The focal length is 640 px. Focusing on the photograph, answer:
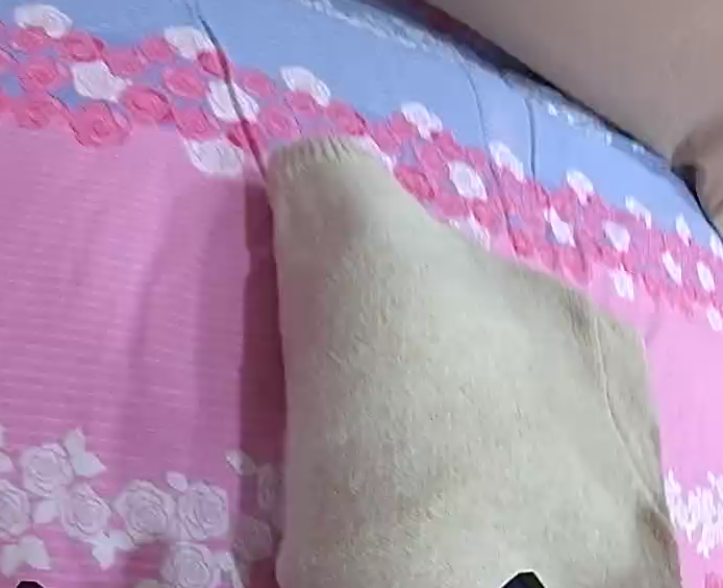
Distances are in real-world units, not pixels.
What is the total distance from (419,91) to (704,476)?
43.1 cm

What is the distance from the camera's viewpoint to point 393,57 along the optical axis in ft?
1.87

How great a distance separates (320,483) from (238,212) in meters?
0.18

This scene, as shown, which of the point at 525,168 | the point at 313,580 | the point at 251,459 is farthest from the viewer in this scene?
the point at 525,168

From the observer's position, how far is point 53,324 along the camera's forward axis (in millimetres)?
269

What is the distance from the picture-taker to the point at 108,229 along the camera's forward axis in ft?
1.03

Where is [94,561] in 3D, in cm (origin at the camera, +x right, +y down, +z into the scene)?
(-10.5, 10.5, 22.4)

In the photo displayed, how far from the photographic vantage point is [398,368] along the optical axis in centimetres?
27.5

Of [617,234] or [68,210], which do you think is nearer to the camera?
[68,210]

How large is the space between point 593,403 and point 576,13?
42.3cm

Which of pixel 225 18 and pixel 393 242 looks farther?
pixel 225 18

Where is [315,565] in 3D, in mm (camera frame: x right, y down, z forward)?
(-16, 104, 233)

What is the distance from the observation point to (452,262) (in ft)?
1.09

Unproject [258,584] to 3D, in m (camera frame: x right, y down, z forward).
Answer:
(-0.043, 0.125, 0.256)

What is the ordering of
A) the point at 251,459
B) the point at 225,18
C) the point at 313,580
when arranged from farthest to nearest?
the point at 225,18 > the point at 251,459 > the point at 313,580

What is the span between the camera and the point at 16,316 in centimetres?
26.0

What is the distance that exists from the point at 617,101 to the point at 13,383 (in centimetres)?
69.7

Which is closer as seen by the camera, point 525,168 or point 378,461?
point 378,461

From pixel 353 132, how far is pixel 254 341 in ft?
0.72

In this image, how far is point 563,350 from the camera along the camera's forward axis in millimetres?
363

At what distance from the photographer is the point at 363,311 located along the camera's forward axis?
0.28 meters

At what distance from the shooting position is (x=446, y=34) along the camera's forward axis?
0.67 meters

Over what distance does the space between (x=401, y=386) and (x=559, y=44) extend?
0.52m
